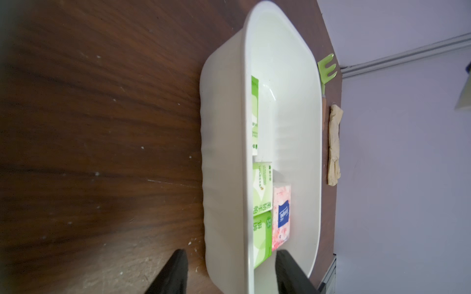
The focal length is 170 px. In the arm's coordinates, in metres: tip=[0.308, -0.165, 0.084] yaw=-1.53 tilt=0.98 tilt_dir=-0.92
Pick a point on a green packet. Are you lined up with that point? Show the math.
Green packet: pixel (262, 221)
Where the gripper would land if it went straight down: (174, 223)
Gap right in the picture ~ 0.084 m
Gap up in the picture ~ -0.011 m
Picture right, in the arm's axes = (cos(yaw), sin(yaw)) = (cos(-1.53), sin(-1.53)) = (0.041, -0.999)
Picture up, in the arm's axes = (-sin(yaw), cos(yaw)) = (0.999, 0.041)
Move = gap right * picture right + gap up * picture up = 0.084 * (0.041, -0.999) + (-0.011) * (0.999, 0.041) = (-0.008, -0.084) m
New position = tip + move = (0.308, -0.165) + (-0.008, -0.084) = (0.300, -0.249) m
Length of the move = sqrt((-0.008)**2 + (-0.084)**2) = 0.084 m
Lined up (within 0.02 m)? 0.084 >= 0.02, so no
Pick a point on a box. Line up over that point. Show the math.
Box: pixel (262, 182)
Where the gripper would land if it went straight down: (174, 223)
Gap right in the picture ~ 0.079 m
Gap up in the picture ~ 0.028 m
Picture right, in the arm's axes = (cos(yaw), sin(yaw)) = (cos(-1.53), sin(-1.53)) = (0.041, -0.999)
Picture up, in the arm's axes = (-sin(yaw), cos(yaw)) = (0.999, 0.041)
Move = gap right * picture right + gap up * picture up = 0.079 * (0.041, -0.999) + 0.028 * (0.999, 0.041) = (0.031, -0.078) m
New position = tip + move = (0.308, -0.165) + (0.031, -0.078) = (0.339, -0.243) m
Length of the move = sqrt(0.031**2 + (-0.078)**2) = 0.084 m
Already lined up (within 0.02 m)? 0.084 >= 0.02, so no
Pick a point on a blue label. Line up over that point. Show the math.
Blue label: pixel (283, 208)
Where the gripper would land if it went straight down: (174, 223)
Gap right in the picture ~ 0.131 m
Gap up in the picture ~ -0.009 m (measured parallel to the ground, though from here the point appears above the landing spot)
Picture right, in the arm's axes = (cos(yaw), sin(yaw)) = (cos(-1.53), sin(-1.53)) = (0.041, -0.999)
Picture up, in the arm's axes = (-sin(yaw), cos(yaw)) = (0.999, 0.041)
Move = gap right * picture right + gap up * picture up = 0.131 * (0.041, -0.999) + (-0.009) * (0.999, 0.041) = (-0.004, -0.131) m
New position = tip + move = (0.308, -0.165) + (-0.004, -0.131) = (0.304, -0.296) m
Length of the move = sqrt((-0.004)**2 + (-0.131)**2) = 0.131 m
Already lined up (within 0.02 m)? 0.131 >= 0.02, so no
